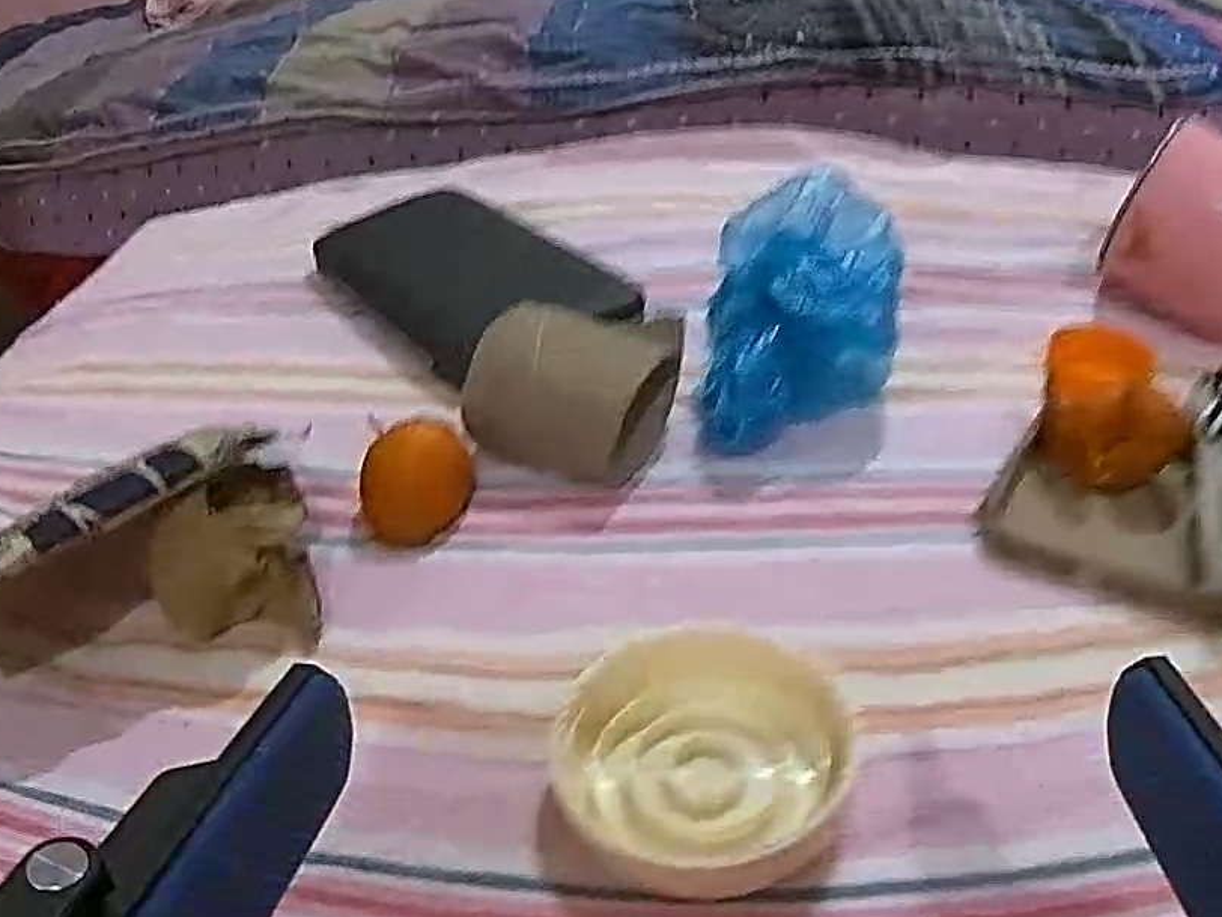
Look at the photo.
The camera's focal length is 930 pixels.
Operator: Should the operator aim the camera further left or right to frame the blue plastic bag at (799, 313) in the middle?
Robot: right
Operator: Cutting away the image from the top down, is the cardboard tube gone before the cream round lid?
Robot: yes
